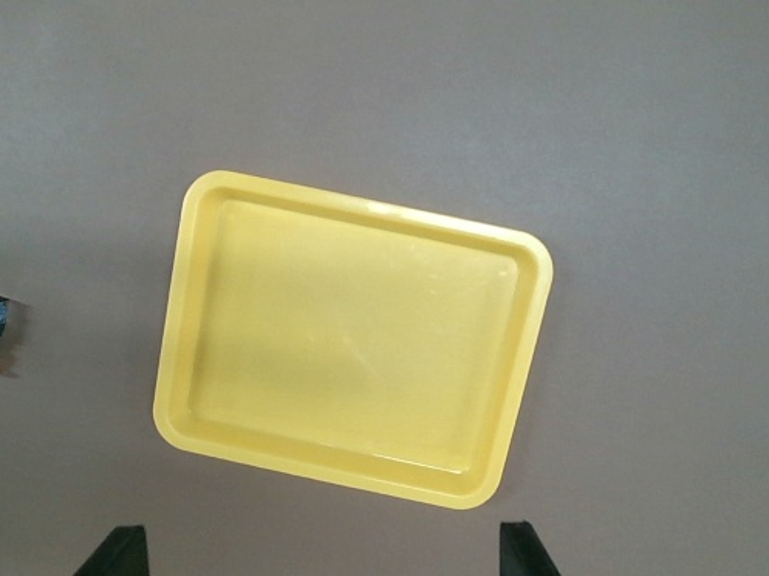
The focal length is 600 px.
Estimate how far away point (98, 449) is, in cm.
60.3
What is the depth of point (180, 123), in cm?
54.6
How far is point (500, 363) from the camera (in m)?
0.558
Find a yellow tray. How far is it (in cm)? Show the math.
Location: (348, 346)
Endpoints: (169, 302), (525, 378)
Apparent size = √((525 − 169)² + (378 − 302)²) = 364 px
Actual size ≈ 33.1 cm
Distance = focal length × actual size ÷ apparent size = 600 × 33.1 ÷ 364 = 54.6 cm
